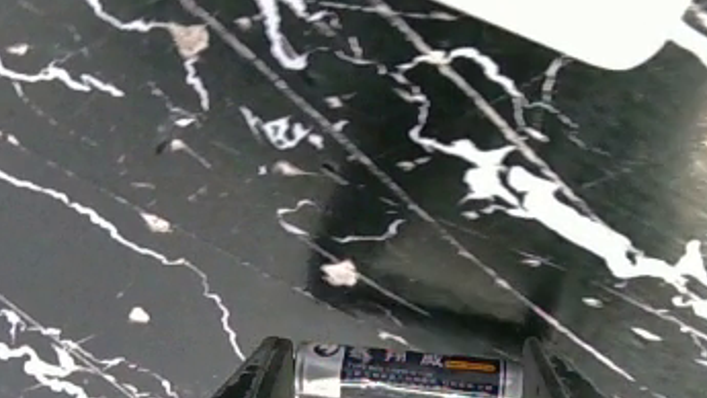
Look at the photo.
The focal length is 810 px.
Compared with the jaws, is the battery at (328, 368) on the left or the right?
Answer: Left
